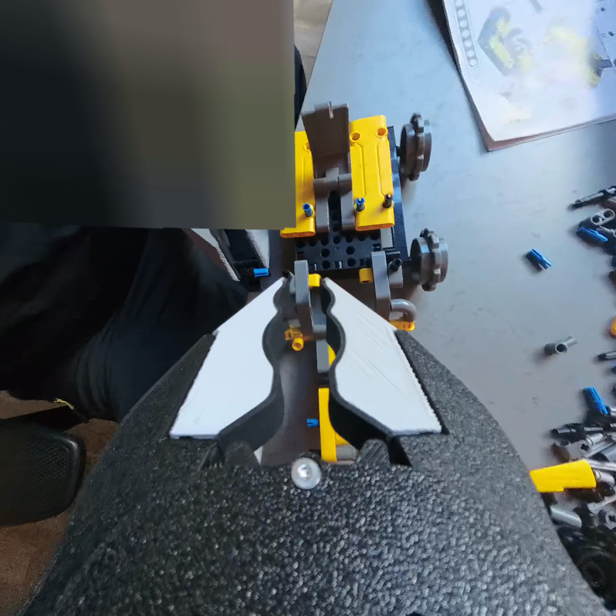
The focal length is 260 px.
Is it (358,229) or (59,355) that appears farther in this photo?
(59,355)

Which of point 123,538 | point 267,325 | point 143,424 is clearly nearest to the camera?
point 123,538

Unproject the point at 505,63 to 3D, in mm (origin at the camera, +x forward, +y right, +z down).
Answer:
(200, 153, -190)

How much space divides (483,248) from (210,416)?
0.204 m

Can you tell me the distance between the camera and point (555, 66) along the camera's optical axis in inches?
7.73

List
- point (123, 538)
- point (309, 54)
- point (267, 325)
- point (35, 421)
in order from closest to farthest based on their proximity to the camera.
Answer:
point (123, 538), point (267, 325), point (35, 421), point (309, 54)

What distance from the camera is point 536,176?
188 mm

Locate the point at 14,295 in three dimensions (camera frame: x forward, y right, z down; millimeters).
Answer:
(204, -232, -10)

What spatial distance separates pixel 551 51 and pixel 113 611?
359mm

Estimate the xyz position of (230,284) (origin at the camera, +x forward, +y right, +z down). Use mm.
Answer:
(347, -104, -32)

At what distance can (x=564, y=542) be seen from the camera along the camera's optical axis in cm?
14.8

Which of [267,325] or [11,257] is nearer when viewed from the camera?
[267,325]

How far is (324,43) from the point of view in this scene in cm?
22.1

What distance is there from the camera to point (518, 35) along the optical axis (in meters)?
0.201

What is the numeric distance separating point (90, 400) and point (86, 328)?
0.092 m

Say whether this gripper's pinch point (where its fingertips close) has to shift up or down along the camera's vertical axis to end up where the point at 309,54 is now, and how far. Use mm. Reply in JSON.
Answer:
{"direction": "up", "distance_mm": 957}

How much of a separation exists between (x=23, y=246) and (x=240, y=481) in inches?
10.50

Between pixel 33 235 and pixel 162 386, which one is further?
pixel 33 235

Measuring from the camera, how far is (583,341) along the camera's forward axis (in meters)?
0.170

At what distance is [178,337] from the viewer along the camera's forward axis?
0.297 metres

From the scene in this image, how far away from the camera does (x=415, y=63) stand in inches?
8.28

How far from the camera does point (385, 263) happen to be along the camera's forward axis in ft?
0.493

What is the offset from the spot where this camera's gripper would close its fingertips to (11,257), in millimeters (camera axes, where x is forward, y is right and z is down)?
(40, -221, -23)

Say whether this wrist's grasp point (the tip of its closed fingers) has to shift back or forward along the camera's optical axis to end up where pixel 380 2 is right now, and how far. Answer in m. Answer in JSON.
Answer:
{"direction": "forward", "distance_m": 0.068}

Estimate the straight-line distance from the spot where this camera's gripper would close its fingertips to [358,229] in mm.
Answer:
48

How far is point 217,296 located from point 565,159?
0.346m

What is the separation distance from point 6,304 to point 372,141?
0.982ft
